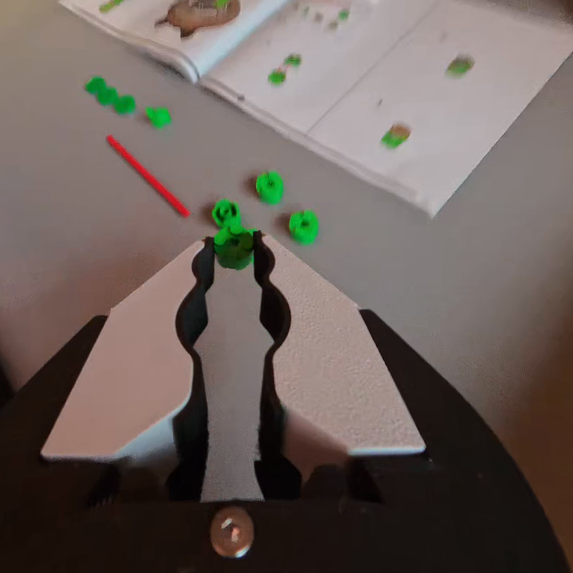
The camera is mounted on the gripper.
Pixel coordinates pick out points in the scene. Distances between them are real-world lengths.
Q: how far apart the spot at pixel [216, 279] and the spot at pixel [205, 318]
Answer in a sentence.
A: The estimated distance from the spot at pixel [205, 318] to the spot at pixel [216, 279] is 9.9 cm.
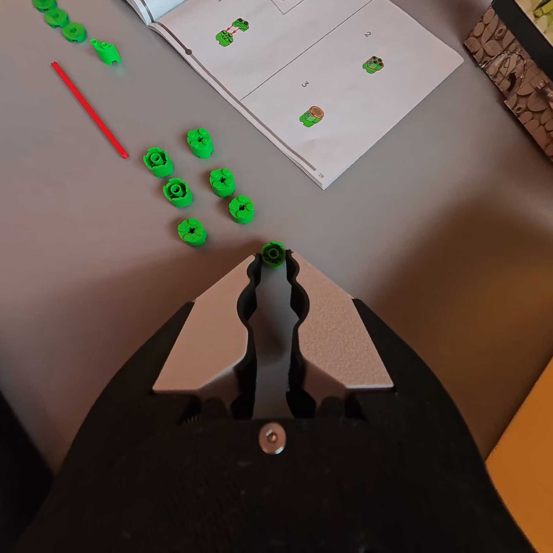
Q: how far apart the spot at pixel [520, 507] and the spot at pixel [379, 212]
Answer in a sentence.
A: The estimated distance from the spot at pixel [379, 212] to the spot at pixel [520, 507] is 17.2 cm.
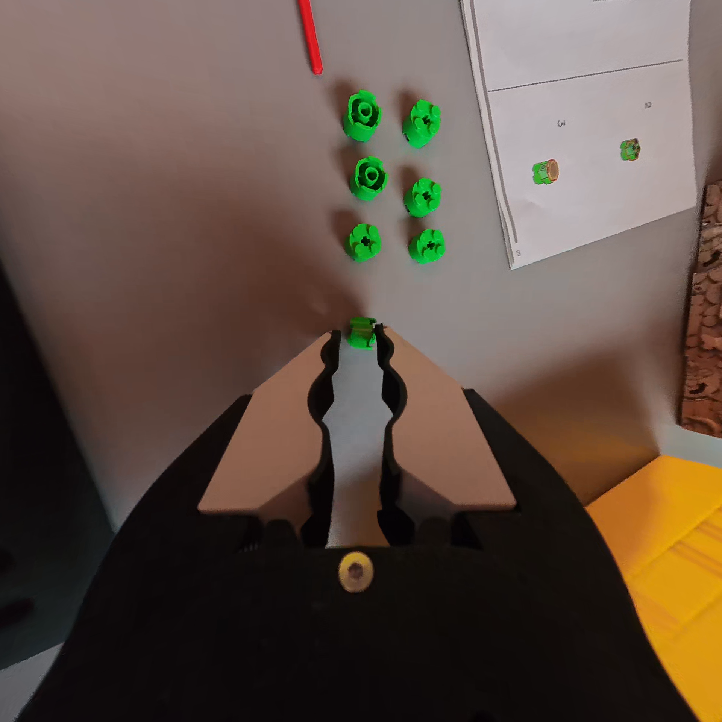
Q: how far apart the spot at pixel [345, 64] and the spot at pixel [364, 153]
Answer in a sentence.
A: The estimated distance from the spot at pixel [364, 153] to the spot at pixel [345, 64] is 3.8 cm.
